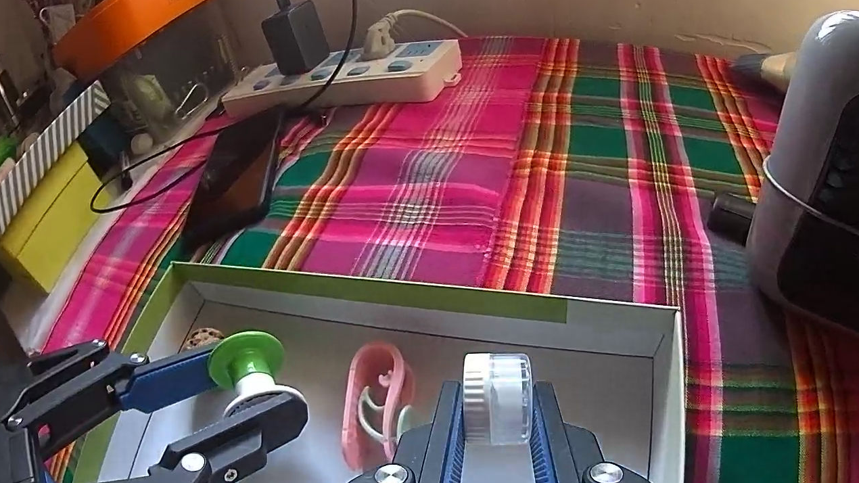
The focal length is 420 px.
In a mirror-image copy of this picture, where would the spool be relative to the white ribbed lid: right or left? right
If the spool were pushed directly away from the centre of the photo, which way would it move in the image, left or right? left
